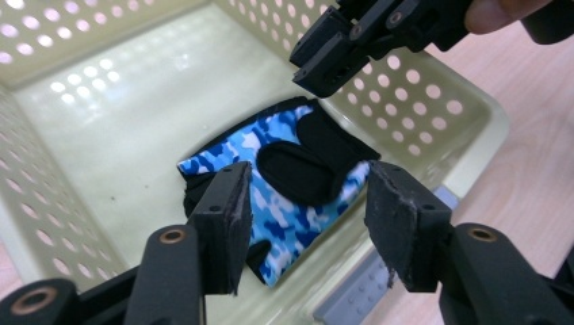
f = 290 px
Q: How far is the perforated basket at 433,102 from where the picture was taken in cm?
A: 17.8 cm
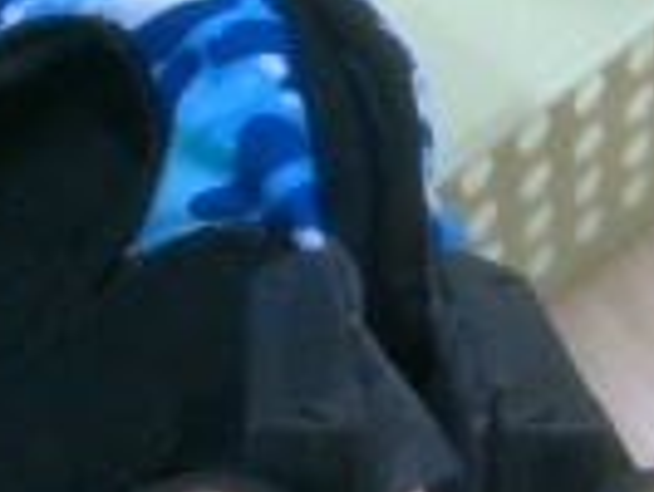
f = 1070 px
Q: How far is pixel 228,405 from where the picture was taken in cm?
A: 8.9 cm
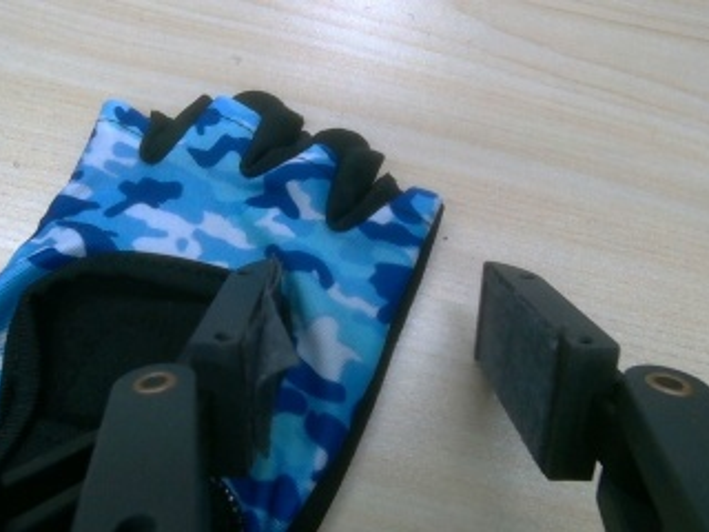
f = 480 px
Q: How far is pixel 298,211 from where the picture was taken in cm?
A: 11.7 cm
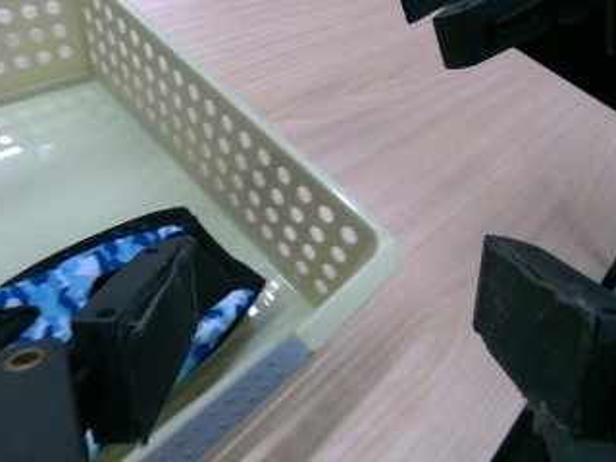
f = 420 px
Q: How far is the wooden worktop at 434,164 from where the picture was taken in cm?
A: 35.1 cm
